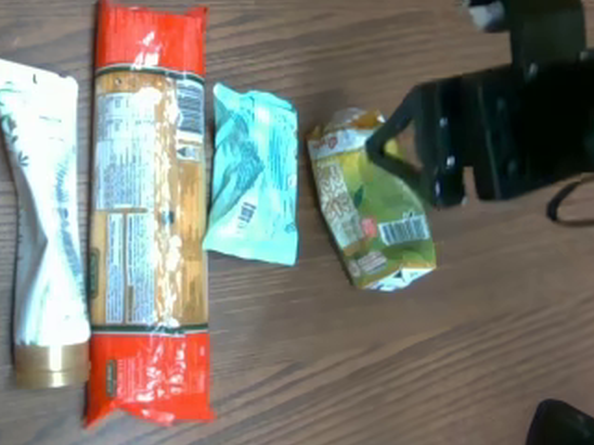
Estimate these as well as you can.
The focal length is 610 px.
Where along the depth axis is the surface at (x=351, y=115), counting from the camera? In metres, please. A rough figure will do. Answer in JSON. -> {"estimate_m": 0.48}
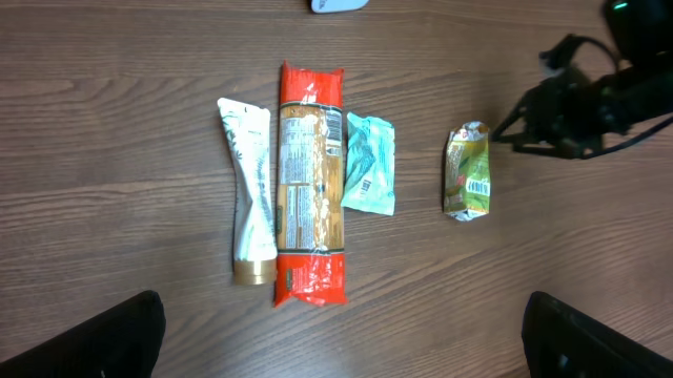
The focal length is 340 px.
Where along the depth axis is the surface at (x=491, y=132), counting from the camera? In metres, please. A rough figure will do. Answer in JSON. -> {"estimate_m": 0.55}
